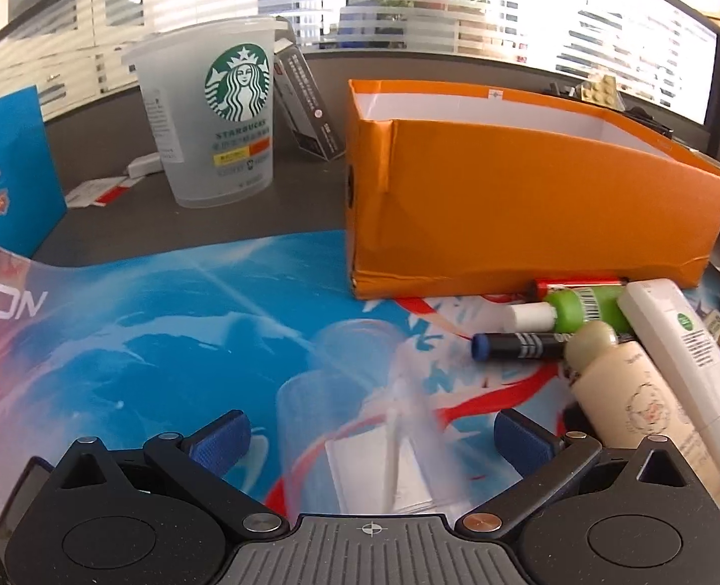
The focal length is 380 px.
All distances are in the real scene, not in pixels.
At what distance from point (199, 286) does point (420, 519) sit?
21.7 cm

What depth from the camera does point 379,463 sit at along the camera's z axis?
0.456 feet

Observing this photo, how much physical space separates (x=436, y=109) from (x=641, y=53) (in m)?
0.424

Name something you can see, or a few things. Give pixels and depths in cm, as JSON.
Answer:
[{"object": "orange box", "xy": [524, 216], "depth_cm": 18.3}, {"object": "cream bottle", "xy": [634, 397], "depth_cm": 11.9}, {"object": "green tube", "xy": [581, 306], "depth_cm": 18.1}, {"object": "counter", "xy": [222, 221], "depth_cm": 31.1}, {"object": "white remote", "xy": [685, 347], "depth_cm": 14.1}, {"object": "printed mat", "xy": [137, 336], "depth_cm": 19.8}]

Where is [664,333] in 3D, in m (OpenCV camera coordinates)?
(0.162, 0.018, 0.150)

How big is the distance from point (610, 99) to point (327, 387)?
0.561 m

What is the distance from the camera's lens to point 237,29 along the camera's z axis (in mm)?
244

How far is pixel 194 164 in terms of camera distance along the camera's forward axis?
31.0 cm

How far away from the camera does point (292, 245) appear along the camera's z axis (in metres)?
0.271

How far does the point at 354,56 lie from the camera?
412 millimetres

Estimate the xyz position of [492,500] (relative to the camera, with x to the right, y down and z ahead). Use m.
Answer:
(0.026, 0.041, 0.063)

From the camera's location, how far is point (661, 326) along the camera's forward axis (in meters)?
0.153

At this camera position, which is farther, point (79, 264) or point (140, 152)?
point (140, 152)

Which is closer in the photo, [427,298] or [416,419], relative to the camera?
[416,419]

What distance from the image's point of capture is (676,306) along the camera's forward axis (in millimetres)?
161

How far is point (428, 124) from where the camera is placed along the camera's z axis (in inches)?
6.18

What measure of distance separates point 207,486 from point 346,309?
0.491ft

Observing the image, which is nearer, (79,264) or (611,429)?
(611,429)
